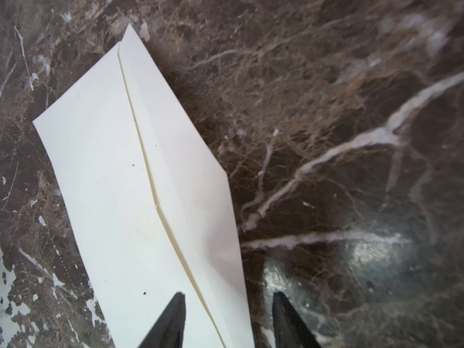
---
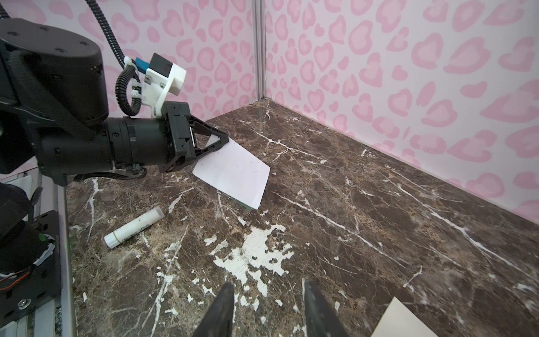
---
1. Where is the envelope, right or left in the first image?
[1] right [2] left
2
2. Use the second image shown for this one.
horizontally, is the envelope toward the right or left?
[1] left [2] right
2
